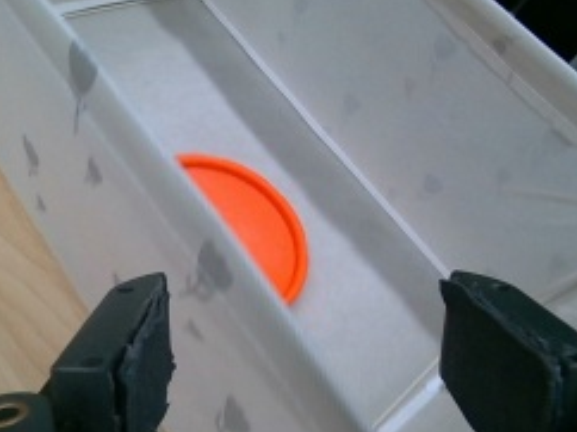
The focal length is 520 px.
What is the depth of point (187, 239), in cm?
19.5
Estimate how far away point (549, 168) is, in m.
0.36
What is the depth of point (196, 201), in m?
0.18
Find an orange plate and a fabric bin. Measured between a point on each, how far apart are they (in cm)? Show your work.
Orange plate: pixel (251, 206), depth ≈ 40.6 cm
Fabric bin: pixel (451, 158), depth ≈ 41.2 cm
Offset in the image plane ≈ 16.4 cm
Depth offset = 41.2 − 40.6 = 0.6 cm
Distance = √(offset in the image plane² + depth offset²) = √(16.4² + 0.6²) = 16.4 cm
